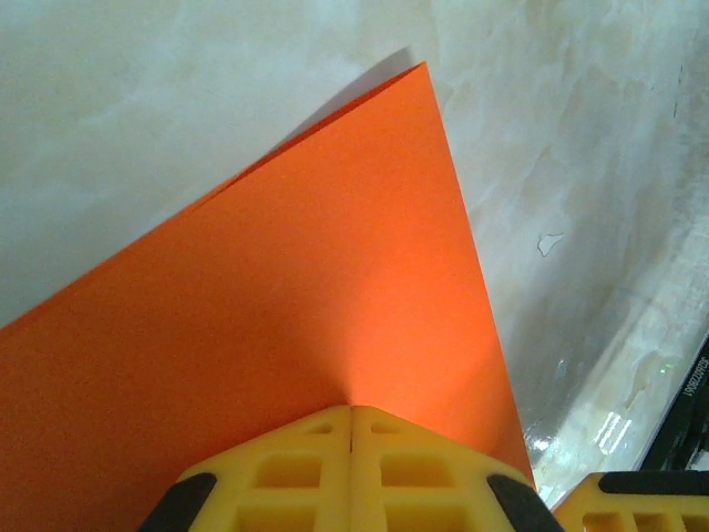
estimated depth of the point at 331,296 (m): 0.082
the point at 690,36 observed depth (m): 0.182
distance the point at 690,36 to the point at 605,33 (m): 0.084
